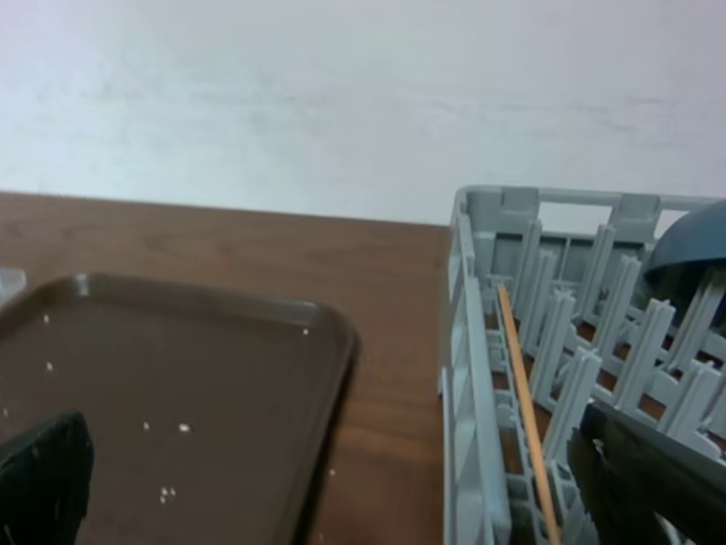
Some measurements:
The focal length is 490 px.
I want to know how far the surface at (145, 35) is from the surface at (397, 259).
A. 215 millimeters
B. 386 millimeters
B. 386 millimeters
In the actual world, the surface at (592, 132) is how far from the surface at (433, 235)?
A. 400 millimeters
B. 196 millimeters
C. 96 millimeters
B. 196 millimeters
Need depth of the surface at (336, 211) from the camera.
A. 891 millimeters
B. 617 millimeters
B. 617 millimeters
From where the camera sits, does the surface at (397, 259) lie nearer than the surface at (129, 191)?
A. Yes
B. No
A. Yes
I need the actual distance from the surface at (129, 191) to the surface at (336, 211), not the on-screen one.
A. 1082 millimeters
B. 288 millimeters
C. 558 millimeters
B. 288 millimeters
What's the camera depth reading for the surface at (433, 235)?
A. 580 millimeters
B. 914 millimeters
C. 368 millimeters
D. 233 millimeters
A. 580 millimeters
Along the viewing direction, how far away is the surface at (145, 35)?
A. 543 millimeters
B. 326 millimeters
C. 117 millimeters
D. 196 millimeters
A. 543 millimeters
